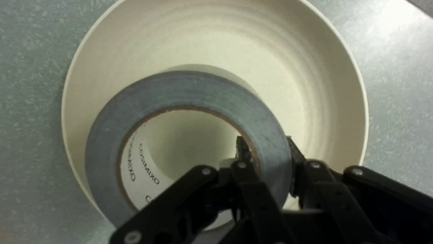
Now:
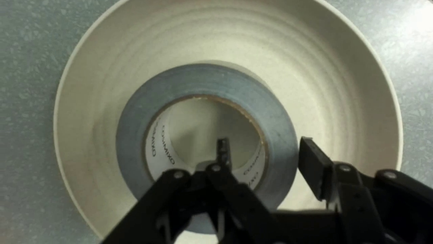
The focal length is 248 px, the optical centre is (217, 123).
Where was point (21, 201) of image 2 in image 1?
[33, 202]
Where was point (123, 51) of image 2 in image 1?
[120, 50]
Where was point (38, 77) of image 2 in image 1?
[42, 82]
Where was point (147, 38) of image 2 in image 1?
[140, 37]
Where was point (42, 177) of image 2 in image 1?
[51, 177]
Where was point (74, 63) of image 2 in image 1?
[77, 63]
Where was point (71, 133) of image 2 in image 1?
[78, 128]
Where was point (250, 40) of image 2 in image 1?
[231, 31]
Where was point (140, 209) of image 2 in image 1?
on the gripper
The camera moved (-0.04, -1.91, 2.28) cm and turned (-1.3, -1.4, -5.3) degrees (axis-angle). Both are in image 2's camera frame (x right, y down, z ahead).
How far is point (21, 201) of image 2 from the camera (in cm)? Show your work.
Match in image 1: (33, 202)
Lens distortion: small
Without the rotation = (33, 202) rotated by (1.3, 1.4, 5.3) degrees = (37, 178)
Parallax in y = 178 - 201 = -23 px
Pixels from centre = 178 - 123 = 55 px
Depth = (focal length * move down - pixels from centre * move ahead) / parallax = (248 * (-1.91) - 55 * 2.28) / (-23) = (-473.68 - 125.4) / (-23) = -599.08 / (-23) = 26.0 cm
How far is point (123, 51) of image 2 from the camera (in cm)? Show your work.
Match in image 1: (120, 50)
Lens distortion: small
Without the rotation = (120, 50) rotated by (1.3, 1.4, 5.3) degrees = (134, 36)
Parallax in y = 36 - 51 = -15 px
Pixels from centre = 36 - 123 = -87 px
Depth = (focal length * move down - pixels from centre * move ahead) / parallax = (248 * (-1.91) - (-87) * 2.28) / (-15) = (-473.68 - (-198.36)) / (-15) = -275.32 / (-15) = 18.4 cm
